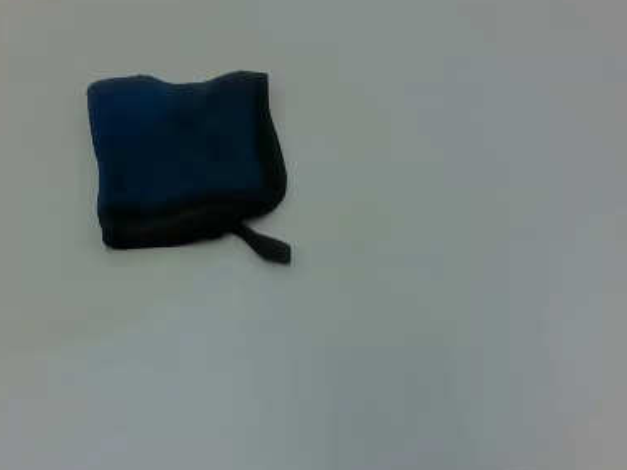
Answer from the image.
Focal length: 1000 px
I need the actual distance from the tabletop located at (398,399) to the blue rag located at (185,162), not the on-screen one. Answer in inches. 7.2 inches
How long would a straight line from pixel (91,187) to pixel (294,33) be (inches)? 6.8 inches
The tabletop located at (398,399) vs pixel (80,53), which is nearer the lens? The tabletop located at (398,399)
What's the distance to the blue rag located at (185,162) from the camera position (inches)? 22.5 inches
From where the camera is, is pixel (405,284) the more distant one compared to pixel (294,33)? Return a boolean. False
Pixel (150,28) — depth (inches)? 25.8 inches
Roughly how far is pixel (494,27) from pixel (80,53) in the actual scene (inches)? 10.4 inches
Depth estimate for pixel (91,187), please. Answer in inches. 22.8 inches
